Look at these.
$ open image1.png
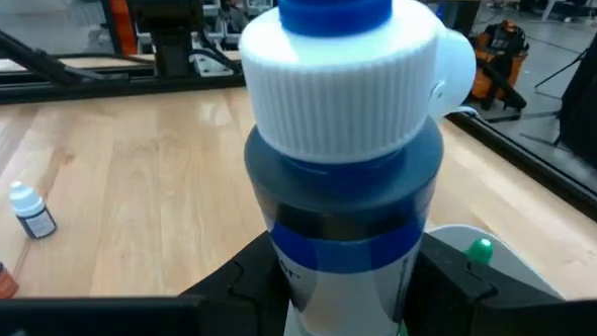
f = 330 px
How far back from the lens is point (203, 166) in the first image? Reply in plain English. About 35.7 centimetres.
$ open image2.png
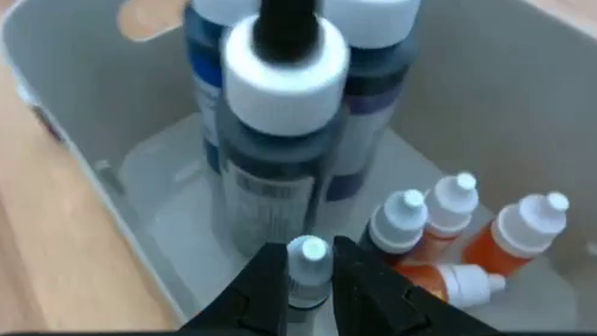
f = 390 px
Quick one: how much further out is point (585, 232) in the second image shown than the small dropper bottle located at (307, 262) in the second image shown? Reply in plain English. By about 5.1 centimetres.
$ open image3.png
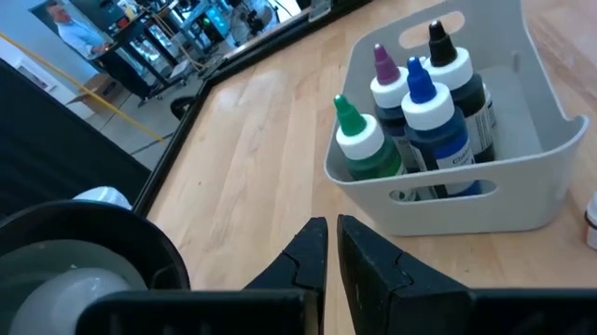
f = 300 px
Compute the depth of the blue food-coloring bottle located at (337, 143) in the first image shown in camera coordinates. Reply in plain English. It's 4.9 centimetres away.
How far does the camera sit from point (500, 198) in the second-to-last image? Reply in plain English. Roughly 17.1 centimetres.
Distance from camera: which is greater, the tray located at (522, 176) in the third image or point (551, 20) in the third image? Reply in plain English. I think point (551, 20) in the third image.
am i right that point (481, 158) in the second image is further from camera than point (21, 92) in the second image no
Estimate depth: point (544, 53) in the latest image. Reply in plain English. Estimated at 27.9 centimetres.
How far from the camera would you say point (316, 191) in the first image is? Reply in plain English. Maybe 5.4 centimetres.
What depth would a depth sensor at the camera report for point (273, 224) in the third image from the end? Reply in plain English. 6.2 centimetres.
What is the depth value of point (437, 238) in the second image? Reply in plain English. 13.6 centimetres or so.
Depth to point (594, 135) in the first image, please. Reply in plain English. About 197.7 centimetres.
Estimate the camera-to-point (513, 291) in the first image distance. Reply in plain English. Close to 5.9 centimetres.
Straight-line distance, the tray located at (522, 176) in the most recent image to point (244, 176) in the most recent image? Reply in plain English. approx 32.2 centimetres
